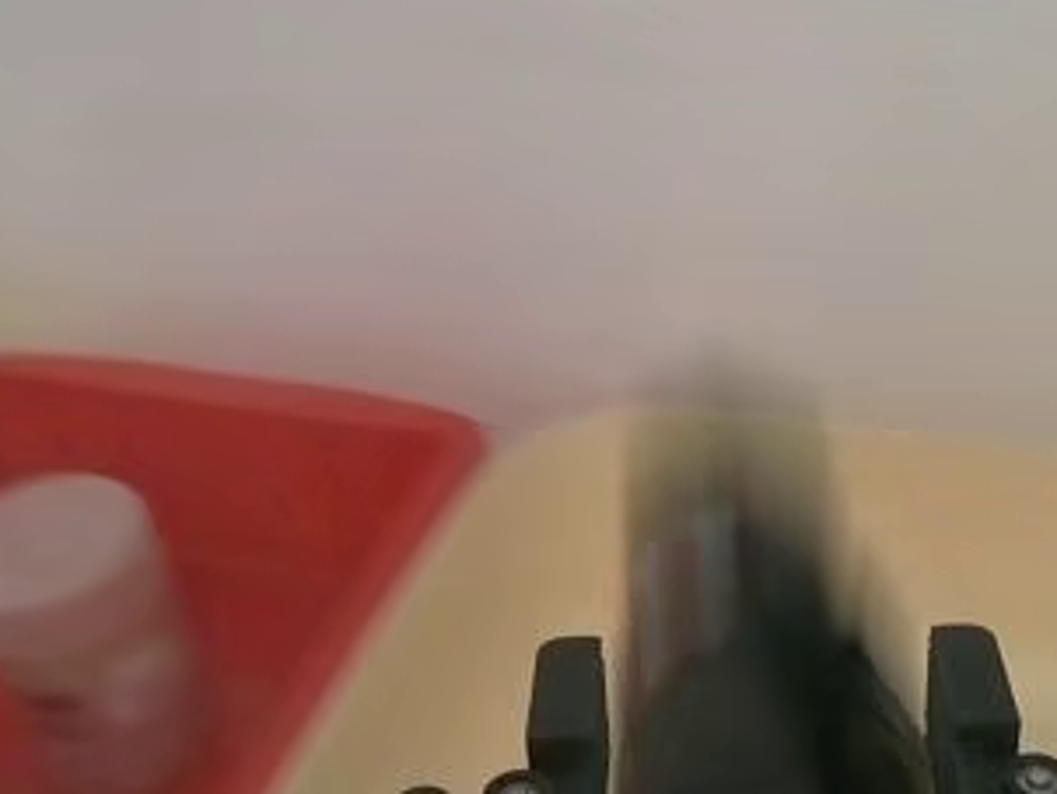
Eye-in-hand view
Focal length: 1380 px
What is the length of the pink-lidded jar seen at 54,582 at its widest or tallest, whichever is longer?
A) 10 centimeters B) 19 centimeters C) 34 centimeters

A

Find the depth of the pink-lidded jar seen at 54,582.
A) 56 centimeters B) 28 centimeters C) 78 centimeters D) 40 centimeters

D

